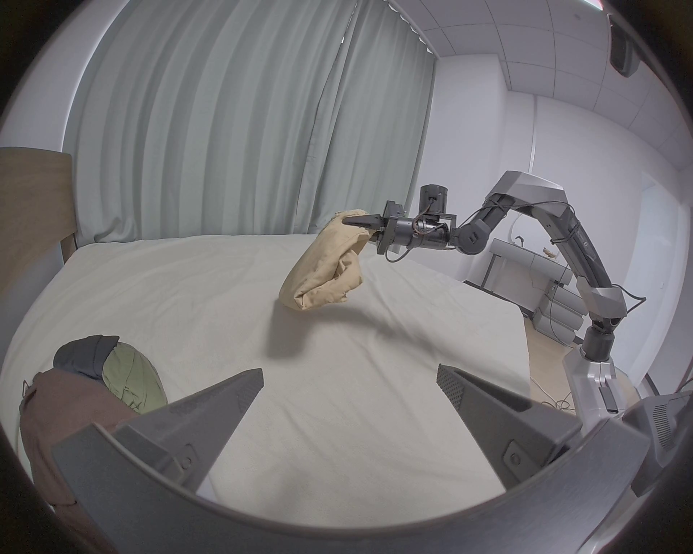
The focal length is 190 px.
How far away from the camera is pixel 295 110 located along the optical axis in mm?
924

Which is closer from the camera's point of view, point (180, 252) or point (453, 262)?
point (180, 252)

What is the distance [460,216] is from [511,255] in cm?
73.3

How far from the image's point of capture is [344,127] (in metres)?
1.18

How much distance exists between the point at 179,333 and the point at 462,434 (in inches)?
21.96

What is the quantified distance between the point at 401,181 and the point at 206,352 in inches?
83.39

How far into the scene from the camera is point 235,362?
0.28 meters

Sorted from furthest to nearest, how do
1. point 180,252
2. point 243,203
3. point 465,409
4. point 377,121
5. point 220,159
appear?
point 377,121 → point 243,203 → point 220,159 → point 180,252 → point 465,409

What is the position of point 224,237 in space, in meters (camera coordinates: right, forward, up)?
(-0.691, 0.939, 0.226)

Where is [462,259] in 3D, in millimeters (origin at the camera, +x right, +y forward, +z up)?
(1358, 1962, 207)

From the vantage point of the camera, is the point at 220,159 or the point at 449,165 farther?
the point at 449,165

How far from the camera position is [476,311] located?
0.67m

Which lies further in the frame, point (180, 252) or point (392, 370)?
point (180, 252)

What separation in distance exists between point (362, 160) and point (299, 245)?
3.209 ft

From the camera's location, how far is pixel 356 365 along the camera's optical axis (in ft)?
1.14

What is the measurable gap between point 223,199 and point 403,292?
1082mm

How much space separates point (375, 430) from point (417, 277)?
0.81 metres

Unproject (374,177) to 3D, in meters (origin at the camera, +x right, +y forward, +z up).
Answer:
(0.259, 1.585, 0.914)

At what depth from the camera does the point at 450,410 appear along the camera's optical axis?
0.27 m

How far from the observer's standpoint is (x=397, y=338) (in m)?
0.44

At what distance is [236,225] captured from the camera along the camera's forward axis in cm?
105.0

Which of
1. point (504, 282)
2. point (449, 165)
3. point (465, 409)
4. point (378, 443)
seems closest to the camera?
point (465, 409)

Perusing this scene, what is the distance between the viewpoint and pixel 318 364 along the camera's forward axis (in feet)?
1.08
